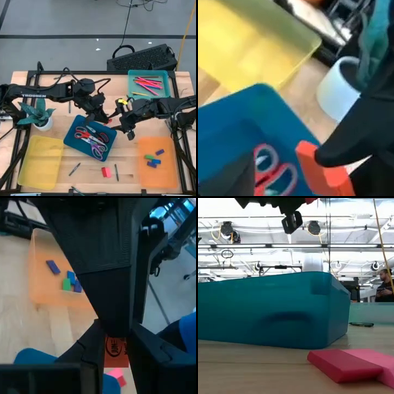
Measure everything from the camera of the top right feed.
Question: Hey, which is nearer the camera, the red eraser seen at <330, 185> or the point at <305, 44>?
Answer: Measured from the camera, the closer of the red eraser seen at <330, 185> and the point at <305, 44> is the red eraser seen at <330, 185>.

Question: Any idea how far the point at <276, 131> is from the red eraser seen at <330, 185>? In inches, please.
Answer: A string stretched from the point at <276, 131> to the red eraser seen at <330, 185> would measure 12.5 in.

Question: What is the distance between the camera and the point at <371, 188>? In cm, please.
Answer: The distance from the camera to the point at <371, 188> is 11.0 cm.

